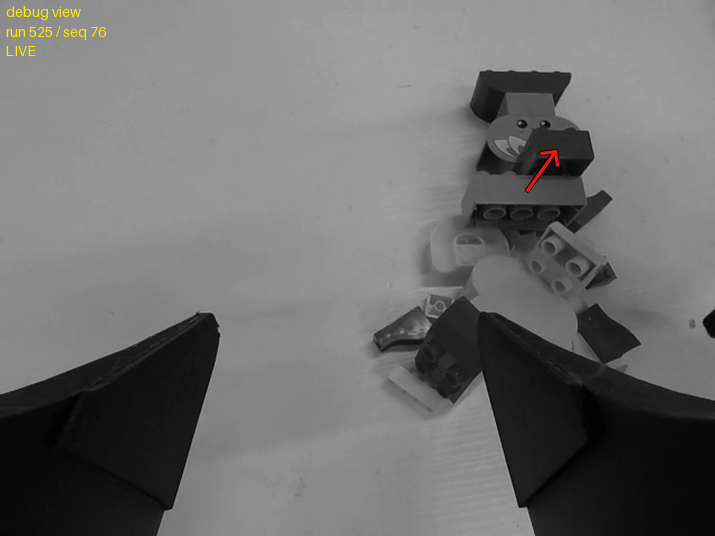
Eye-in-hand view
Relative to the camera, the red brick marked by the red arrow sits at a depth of 23.9 cm.
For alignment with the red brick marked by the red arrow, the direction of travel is right.
